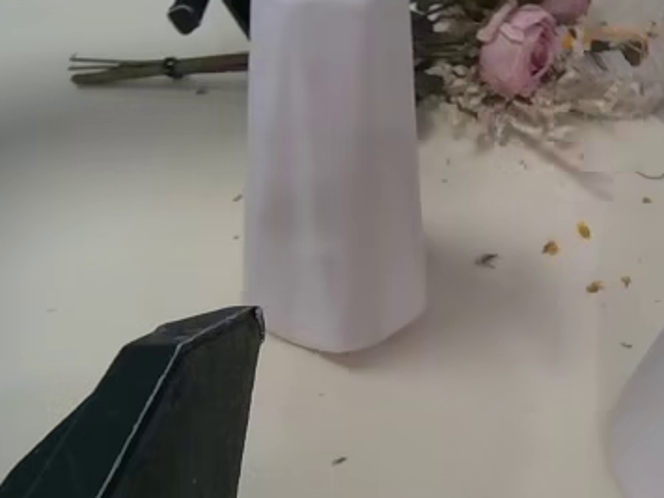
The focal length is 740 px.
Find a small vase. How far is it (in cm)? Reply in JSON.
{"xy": [332, 209], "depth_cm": 24.7}
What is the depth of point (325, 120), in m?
0.227
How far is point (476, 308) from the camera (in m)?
0.324
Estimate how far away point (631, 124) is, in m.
0.428
